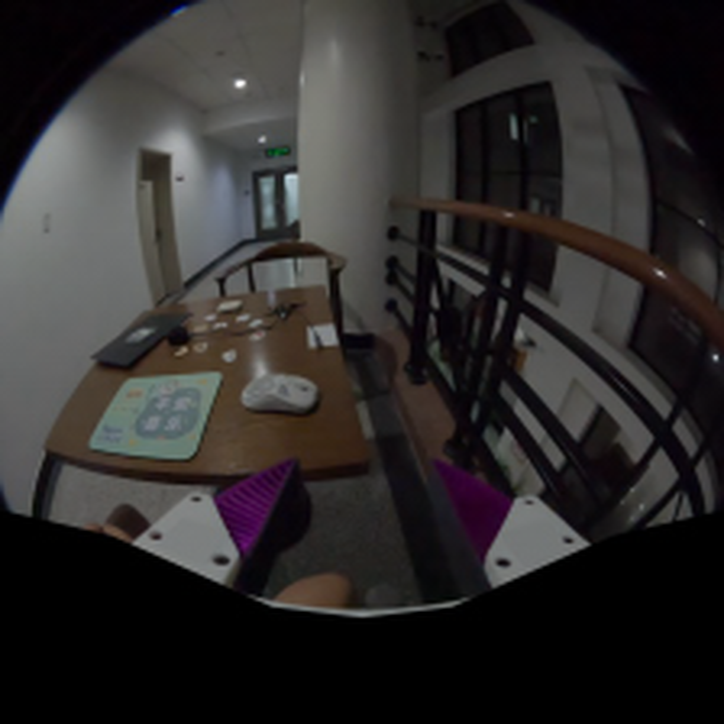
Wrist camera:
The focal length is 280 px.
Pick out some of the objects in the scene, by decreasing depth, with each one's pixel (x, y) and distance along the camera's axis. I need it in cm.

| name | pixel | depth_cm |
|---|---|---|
| wooden chair | [286, 250] | 149.1 |
| white paper | [328, 334] | 63.0 |
| black laptop | [147, 334] | 62.8 |
| black round object | [179, 334] | 58.6 |
| white computer mouse | [269, 392] | 40.2 |
| green mouse pad | [150, 418] | 37.3 |
| small white object | [531, 538] | 7.0 |
| small white object | [192, 534] | 7.0 |

